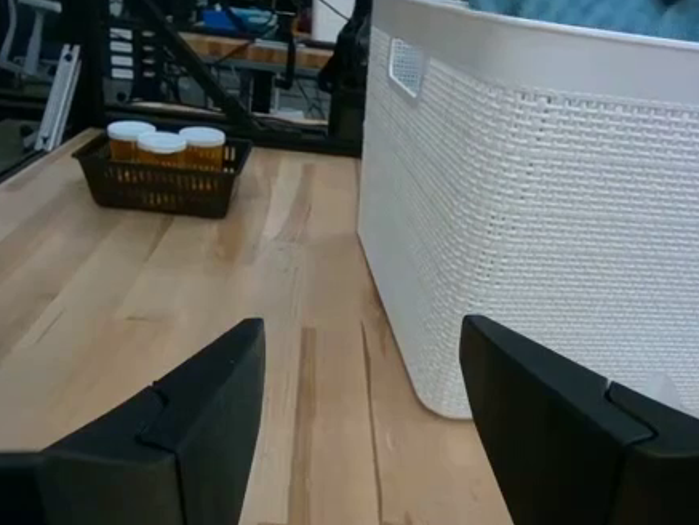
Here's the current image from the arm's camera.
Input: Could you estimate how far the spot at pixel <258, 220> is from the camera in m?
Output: 0.524
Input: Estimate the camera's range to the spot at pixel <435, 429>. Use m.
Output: 0.313
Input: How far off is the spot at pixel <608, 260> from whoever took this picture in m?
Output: 0.234
